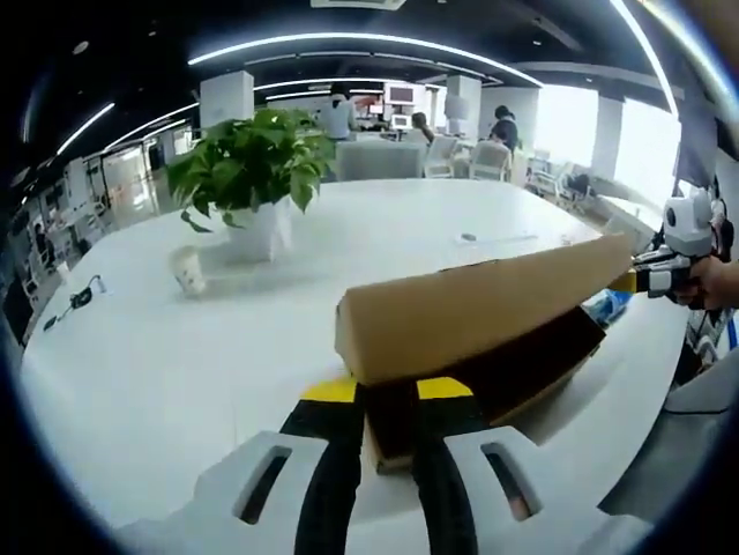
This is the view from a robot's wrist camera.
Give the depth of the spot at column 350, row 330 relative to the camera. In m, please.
0.095 m
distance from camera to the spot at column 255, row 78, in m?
4.113 m
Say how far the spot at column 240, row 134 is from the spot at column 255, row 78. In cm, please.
656.4 cm
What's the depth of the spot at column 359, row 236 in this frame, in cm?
57.1 cm
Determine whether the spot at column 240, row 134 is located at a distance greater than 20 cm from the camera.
Yes
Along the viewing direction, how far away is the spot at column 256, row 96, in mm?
4792 mm
